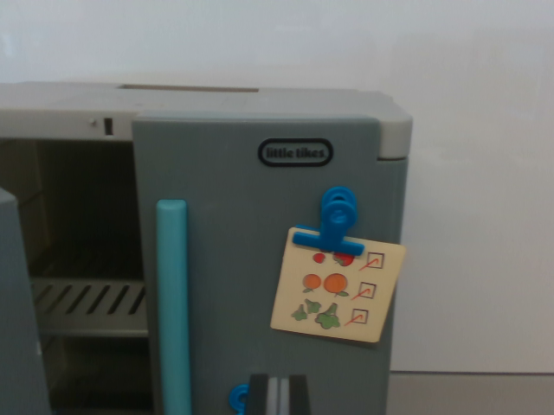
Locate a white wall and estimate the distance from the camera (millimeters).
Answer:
(475, 216), 605 millimeters

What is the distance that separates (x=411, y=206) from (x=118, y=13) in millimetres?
377

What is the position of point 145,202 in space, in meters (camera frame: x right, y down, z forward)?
(-0.089, -0.007, 0.350)

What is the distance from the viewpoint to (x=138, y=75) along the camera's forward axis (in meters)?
0.566

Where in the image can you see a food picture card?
(339,289)

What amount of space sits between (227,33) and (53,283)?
30.9cm

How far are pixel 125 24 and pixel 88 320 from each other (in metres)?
0.301

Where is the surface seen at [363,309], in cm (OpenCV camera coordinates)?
(5.8, 6.7, 36.8)

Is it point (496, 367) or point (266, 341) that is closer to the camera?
point (266, 341)

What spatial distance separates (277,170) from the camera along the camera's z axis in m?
0.343

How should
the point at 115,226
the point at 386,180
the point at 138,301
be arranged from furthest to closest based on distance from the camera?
the point at 115,226
the point at 138,301
the point at 386,180

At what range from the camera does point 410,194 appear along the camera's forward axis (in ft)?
1.963

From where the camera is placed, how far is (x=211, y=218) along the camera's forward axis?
35.3 cm

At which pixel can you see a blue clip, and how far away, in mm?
(333, 220), 340 mm

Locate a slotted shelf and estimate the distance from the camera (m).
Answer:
(87, 303), 0.500 m

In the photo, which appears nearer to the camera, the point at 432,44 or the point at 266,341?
the point at 266,341

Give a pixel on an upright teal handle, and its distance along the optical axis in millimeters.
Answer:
[172,303], 354 millimeters

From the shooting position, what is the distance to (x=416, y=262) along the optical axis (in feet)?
2.046

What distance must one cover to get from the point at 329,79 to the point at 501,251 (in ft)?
0.926

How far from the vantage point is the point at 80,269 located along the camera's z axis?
559mm

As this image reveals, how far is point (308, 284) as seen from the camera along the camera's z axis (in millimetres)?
364

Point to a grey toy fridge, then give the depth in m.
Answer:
(393, 130), 0.340 m

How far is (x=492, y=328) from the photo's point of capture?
647 mm
